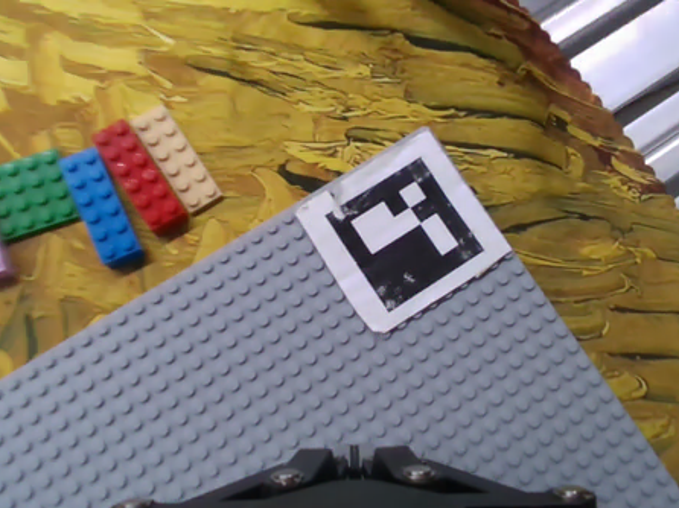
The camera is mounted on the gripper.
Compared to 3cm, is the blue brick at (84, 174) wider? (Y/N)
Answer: N
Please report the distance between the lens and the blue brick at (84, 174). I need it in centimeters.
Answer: approx. 28.7cm
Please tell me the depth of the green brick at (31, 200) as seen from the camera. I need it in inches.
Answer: approx. 11.4in
